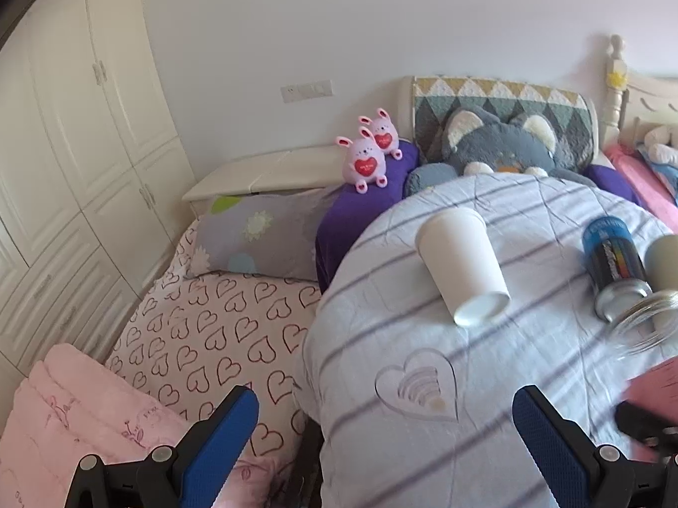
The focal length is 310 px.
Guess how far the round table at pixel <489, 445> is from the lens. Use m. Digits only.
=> 0.192
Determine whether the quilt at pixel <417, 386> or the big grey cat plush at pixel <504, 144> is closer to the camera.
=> quilt
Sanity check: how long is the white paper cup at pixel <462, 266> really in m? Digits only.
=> 0.107
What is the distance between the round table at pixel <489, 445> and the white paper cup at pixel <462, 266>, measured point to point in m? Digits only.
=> 0.143
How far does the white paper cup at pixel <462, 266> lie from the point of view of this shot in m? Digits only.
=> 0.247
